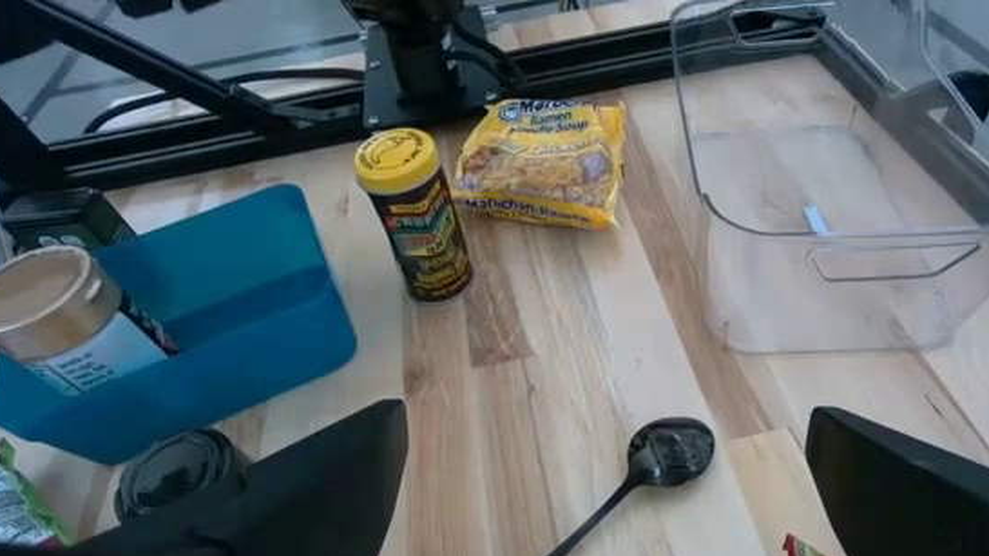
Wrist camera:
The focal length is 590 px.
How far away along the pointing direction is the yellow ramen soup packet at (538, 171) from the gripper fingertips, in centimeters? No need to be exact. approximately 34 cm
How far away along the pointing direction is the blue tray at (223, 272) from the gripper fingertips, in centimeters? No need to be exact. approximately 32 cm
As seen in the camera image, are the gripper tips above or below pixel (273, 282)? below
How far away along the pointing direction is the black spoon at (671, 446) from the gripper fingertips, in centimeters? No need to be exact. approximately 18 cm
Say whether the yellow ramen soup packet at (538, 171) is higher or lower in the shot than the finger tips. higher
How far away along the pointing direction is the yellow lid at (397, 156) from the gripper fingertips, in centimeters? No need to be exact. approximately 26 cm
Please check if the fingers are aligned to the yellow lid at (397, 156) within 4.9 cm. nope
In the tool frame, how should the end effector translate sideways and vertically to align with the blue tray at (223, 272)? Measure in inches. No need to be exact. left: 10 in, down: 2 in
